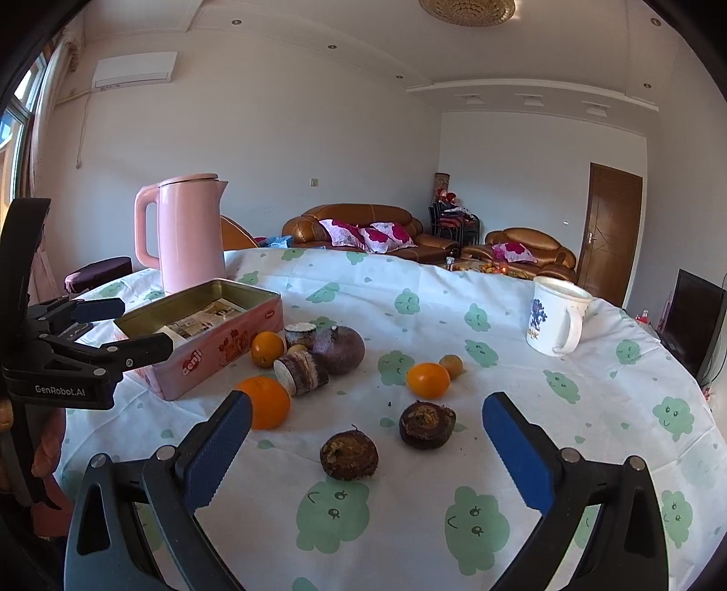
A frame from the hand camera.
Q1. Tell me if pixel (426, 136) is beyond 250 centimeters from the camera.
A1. Yes

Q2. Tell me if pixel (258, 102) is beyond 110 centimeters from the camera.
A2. Yes

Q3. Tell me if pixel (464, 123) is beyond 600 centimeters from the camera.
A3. No

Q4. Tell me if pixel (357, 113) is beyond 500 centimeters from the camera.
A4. No

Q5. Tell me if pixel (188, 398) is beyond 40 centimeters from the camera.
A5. No

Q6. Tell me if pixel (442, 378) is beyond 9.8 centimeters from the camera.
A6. Yes

